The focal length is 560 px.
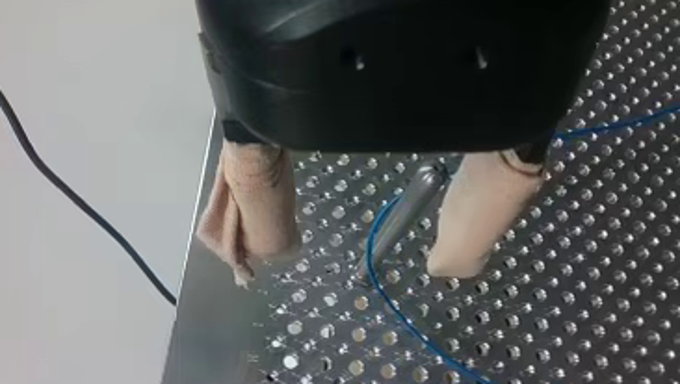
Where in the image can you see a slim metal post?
(402,221)

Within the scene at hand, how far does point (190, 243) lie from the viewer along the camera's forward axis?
357mm

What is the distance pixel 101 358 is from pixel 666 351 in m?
0.362

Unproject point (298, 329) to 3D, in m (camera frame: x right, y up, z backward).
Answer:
(-0.026, -0.085, -0.346)

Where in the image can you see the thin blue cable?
(422,336)

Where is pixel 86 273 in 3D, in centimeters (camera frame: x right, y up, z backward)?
(-15.7, -5.1, -35.0)

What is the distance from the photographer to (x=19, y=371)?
0.323m

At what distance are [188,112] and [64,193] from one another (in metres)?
0.097

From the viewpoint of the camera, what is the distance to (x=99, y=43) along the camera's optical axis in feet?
1.346

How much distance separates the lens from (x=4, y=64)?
0.393 meters

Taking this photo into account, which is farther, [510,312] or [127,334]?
[510,312]

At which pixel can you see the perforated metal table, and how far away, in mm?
[589, 290], 385 mm

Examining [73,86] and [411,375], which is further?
[73,86]

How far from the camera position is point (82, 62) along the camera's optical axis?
40.3cm

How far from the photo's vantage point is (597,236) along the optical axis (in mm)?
402

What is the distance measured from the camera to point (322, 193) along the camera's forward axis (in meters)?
0.384

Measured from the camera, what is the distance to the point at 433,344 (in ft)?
1.164

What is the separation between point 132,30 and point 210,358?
0.804ft

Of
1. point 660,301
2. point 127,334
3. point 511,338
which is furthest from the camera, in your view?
point 660,301

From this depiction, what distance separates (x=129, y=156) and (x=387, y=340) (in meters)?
0.209
